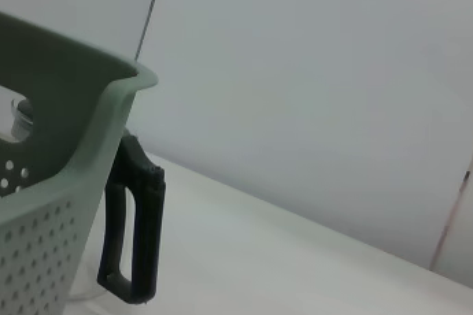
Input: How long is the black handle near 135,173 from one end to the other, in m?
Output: approximately 0.105 m
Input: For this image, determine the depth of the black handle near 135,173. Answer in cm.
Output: approximately 54.2 cm
